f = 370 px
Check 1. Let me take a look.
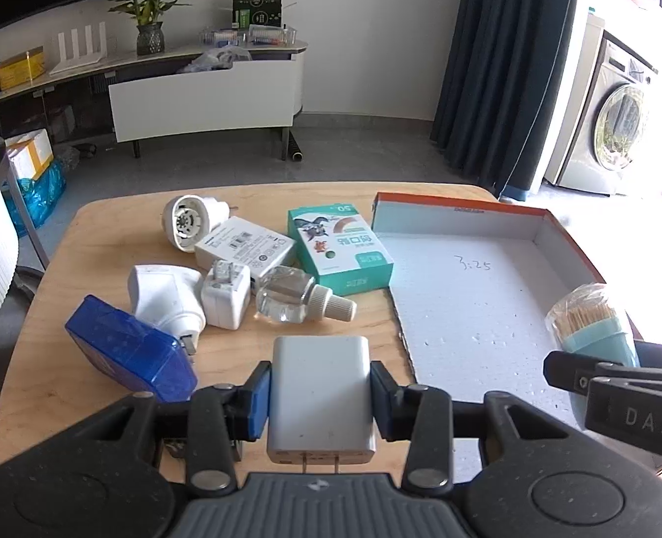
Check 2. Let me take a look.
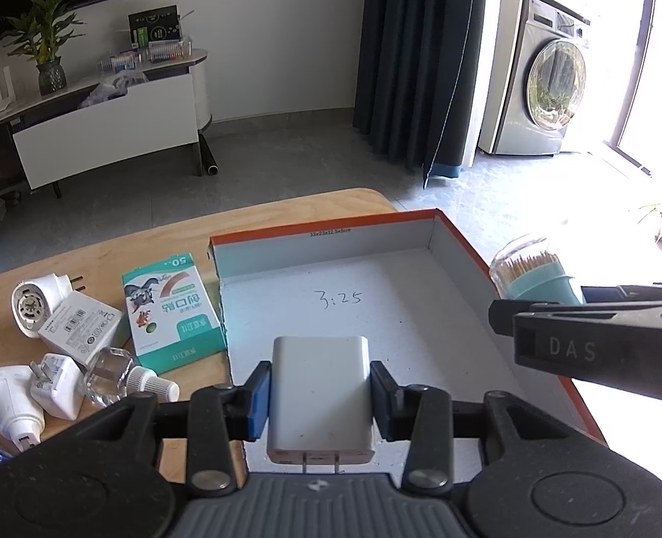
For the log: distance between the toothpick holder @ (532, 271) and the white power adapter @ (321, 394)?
I'd say 12.2 cm.

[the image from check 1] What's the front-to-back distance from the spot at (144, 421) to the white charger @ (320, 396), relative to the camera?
The gap is 5.0 cm.

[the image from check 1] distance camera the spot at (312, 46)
About 141.7 cm.

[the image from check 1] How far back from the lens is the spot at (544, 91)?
About 97.5 cm.

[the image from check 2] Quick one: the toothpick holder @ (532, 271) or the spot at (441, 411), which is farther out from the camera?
The more distant is the toothpick holder @ (532, 271).

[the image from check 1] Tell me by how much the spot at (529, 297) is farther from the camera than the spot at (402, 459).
It's 13.3 cm farther away.

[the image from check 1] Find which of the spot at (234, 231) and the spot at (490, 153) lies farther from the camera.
The spot at (490, 153) sits farther back.

